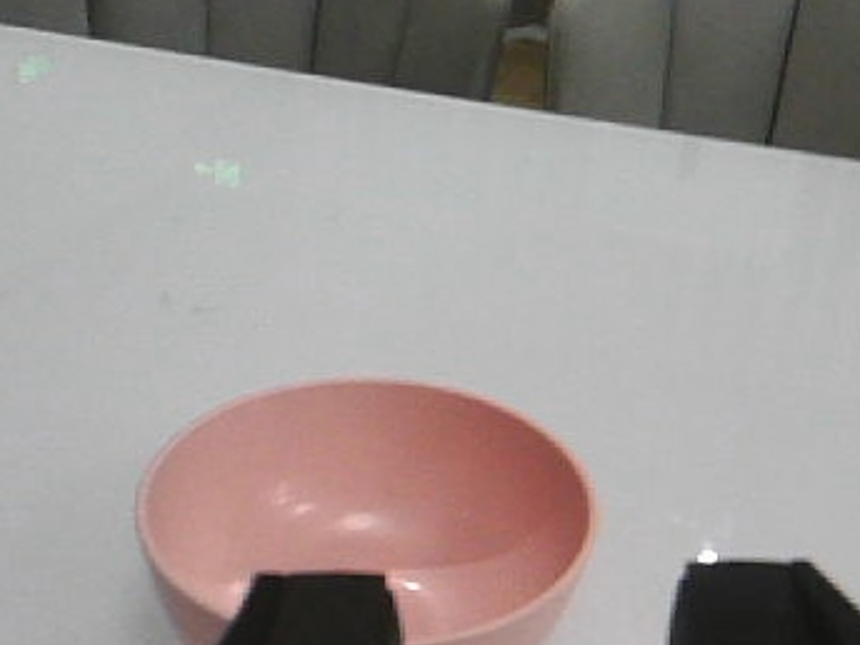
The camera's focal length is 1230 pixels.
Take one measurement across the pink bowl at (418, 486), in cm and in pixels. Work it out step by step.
Actual size ≈ 12.9 cm
Edges: (148, 471), (571, 591)
Size in pixels = √((571 - 148)² + (591 - 471)²) = 440 px
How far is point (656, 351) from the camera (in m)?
0.594
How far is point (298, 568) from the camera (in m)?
0.405
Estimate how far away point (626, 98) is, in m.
1.292
